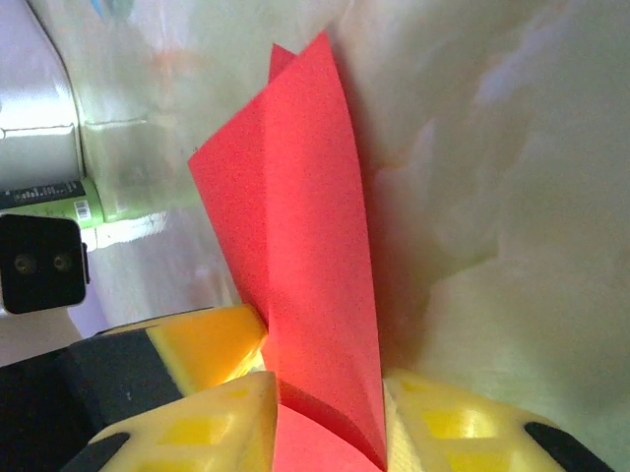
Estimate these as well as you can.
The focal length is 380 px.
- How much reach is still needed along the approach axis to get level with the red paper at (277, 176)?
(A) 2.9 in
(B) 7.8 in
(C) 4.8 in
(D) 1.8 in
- (D)
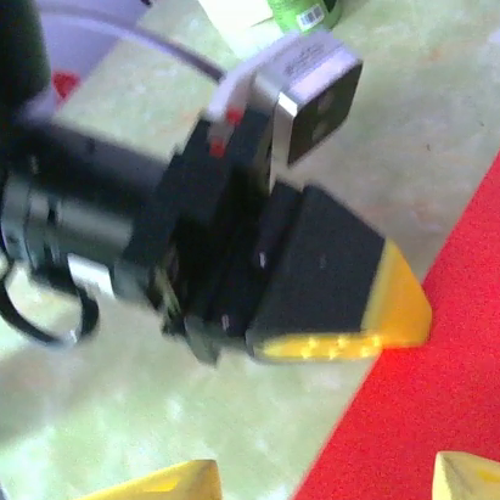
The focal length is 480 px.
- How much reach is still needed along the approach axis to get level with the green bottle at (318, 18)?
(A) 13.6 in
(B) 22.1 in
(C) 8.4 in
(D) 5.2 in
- (A)
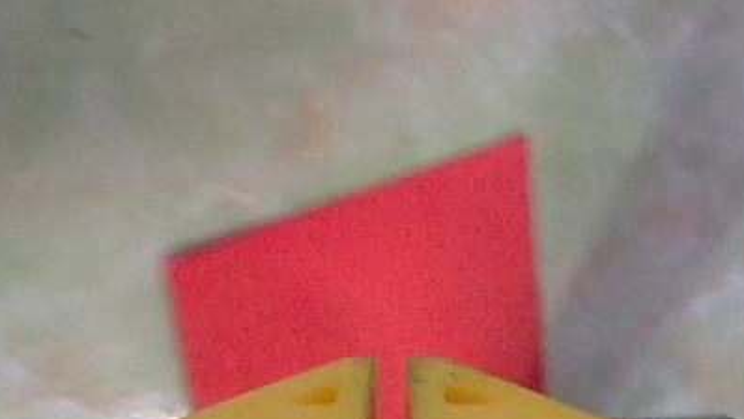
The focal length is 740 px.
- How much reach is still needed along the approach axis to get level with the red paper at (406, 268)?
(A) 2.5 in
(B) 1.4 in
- (A)
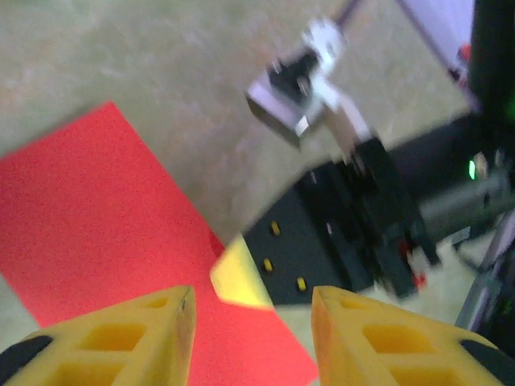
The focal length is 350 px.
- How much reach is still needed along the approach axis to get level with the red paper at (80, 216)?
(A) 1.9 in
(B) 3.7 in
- (B)
